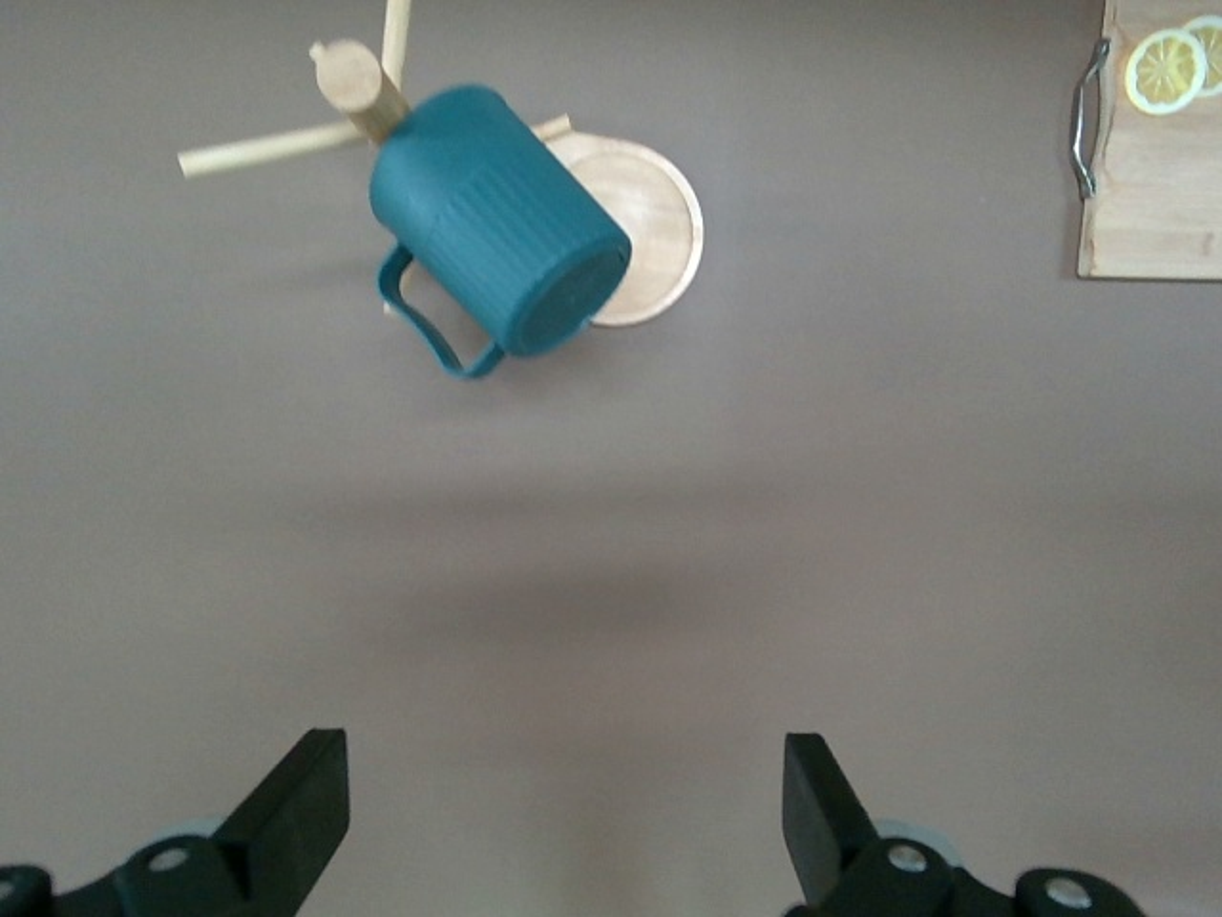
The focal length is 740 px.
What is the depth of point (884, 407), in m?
0.61
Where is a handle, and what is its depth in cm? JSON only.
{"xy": [1089, 186], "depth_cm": 58.0}
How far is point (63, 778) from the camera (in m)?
0.61
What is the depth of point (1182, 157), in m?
0.57
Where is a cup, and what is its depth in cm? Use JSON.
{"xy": [468, 190], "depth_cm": 32.0}
